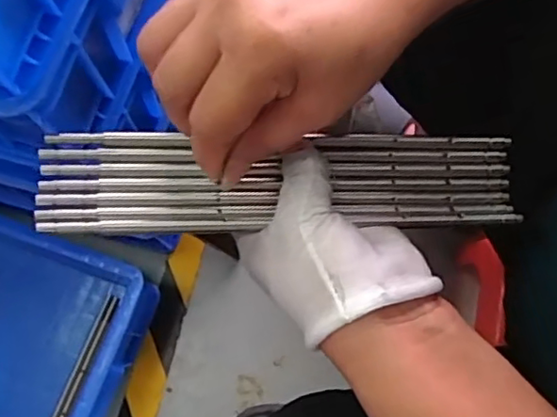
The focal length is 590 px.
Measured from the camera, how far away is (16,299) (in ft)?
2.282

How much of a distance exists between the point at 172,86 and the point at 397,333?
0.480ft

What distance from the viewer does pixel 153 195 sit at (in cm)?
30.0

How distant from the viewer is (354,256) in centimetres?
26.6

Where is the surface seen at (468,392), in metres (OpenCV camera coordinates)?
(0.081, 0.078, 0.256)

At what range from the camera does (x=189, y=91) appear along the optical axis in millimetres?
257

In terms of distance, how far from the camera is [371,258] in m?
0.270

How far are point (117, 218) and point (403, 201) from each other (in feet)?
0.497

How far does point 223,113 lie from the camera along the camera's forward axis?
0.816 ft

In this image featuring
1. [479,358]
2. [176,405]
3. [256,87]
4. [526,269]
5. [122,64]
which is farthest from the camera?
[176,405]

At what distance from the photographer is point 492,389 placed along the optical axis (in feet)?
0.859

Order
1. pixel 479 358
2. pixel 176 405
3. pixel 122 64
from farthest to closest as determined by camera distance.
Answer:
pixel 176 405
pixel 122 64
pixel 479 358

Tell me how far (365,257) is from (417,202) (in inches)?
2.95

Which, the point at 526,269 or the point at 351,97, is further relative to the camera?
the point at 526,269

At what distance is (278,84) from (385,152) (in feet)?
0.343

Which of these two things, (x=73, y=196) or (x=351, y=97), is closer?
(x=351, y=97)

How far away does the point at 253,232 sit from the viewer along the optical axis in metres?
0.302

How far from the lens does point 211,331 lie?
694 millimetres

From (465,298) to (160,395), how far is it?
0.352 meters

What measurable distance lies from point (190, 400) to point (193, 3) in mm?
517

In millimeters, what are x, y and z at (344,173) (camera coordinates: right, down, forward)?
(36, -19, 322)

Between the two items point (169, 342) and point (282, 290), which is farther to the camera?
point (169, 342)

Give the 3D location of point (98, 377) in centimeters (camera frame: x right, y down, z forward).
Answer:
(-17.5, 16.5, 58.6)
